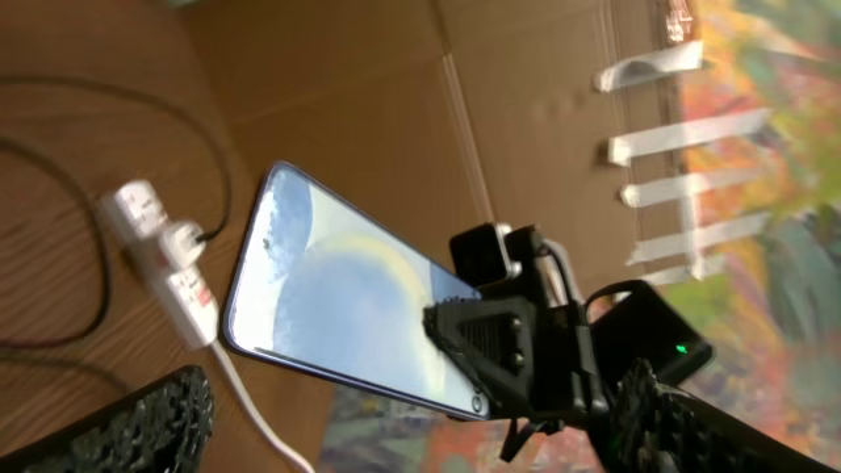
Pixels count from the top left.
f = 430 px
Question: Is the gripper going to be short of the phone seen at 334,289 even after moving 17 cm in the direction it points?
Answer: no

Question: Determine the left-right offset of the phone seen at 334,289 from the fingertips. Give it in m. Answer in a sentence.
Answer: The sideways correction needed to align the end effector with the phone seen at 334,289 is 0.033 m to the left.

